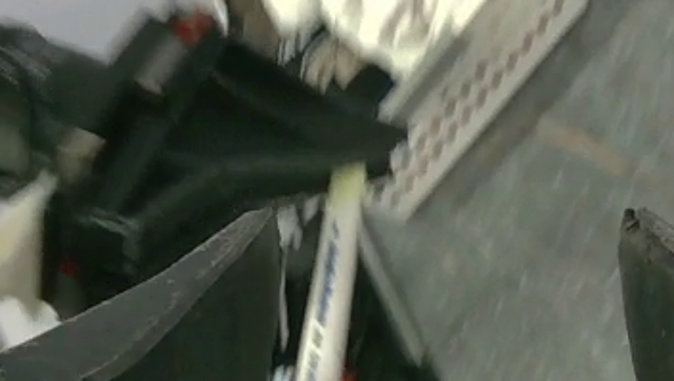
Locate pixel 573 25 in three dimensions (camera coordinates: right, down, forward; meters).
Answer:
(0.143, -0.099, 0.479)

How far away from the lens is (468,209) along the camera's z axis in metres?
0.510

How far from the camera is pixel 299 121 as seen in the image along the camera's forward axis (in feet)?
0.992

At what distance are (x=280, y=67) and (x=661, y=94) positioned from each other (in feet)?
0.715

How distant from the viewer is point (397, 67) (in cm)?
47.5

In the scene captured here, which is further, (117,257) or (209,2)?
(209,2)

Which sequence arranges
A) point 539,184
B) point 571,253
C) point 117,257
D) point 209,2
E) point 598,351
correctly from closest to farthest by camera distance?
point 117,257 < point 598,351 < point 571,253 < point 539,184 < point 209,2

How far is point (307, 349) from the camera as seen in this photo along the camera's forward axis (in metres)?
0.259

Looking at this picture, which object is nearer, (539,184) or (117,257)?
(117,257)

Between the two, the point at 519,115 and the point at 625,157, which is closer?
the point at 625,157

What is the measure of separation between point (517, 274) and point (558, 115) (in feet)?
0.313

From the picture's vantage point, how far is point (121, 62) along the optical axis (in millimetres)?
268

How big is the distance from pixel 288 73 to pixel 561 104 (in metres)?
0.215

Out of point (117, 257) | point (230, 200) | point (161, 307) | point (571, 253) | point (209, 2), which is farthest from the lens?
point (209, 2)

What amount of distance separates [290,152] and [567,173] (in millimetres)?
220

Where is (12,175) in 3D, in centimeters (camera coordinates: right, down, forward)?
(-9.9, -0.5, 27.5)

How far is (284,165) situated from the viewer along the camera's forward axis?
0.290 m

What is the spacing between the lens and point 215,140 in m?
0.284

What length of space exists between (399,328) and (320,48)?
0.193 meters

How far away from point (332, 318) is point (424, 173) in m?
0.277

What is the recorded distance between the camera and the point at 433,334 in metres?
0.508

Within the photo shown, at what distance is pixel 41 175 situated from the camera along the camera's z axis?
0.861ft

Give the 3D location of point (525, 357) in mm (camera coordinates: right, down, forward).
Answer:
(104, 91, 450)
